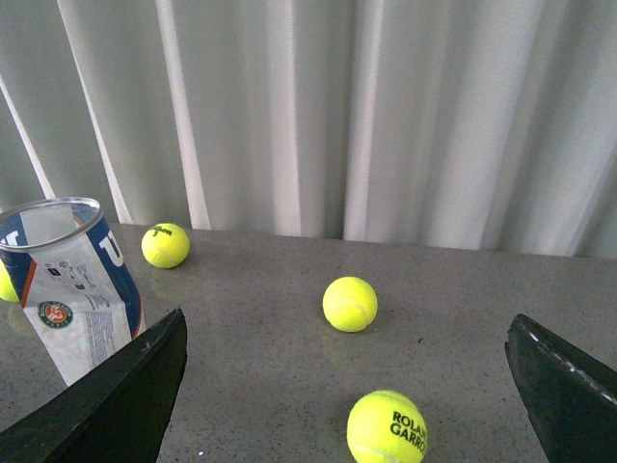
Say whether I should move up or down, in my camera's view, to point at the ball near <386, 426>.
A) down
B) up
A
you're the gripper. is the can near <72, 284> less than 0.1 metres from your fingertips?
A) No
B) Yes
A
State the lateral offset of the ball near <386, 426> with respect to the gripper tips.
A) right by 0.05 metres
B) left by 0.05 metres
A
How far past the fingertips, in the pointing direction, is the ball near <386, 426>?
A) 0.11 metres
B) 0.23 metres
C) 0.16 metres
A
